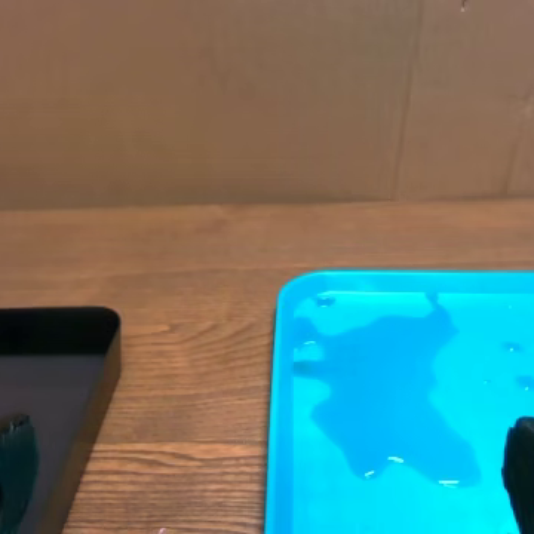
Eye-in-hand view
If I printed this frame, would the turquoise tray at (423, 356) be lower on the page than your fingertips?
no
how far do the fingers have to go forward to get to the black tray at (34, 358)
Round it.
around 22 cm
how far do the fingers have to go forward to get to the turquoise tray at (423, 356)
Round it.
around 22 cm
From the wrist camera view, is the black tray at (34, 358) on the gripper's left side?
yes
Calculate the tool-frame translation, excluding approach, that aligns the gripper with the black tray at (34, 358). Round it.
left: 18 cm, down: 15 cm
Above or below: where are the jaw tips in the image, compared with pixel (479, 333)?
below
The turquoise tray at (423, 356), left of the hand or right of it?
right
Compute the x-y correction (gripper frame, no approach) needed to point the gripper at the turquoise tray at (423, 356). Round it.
right: 11 cm, down: 14 cm
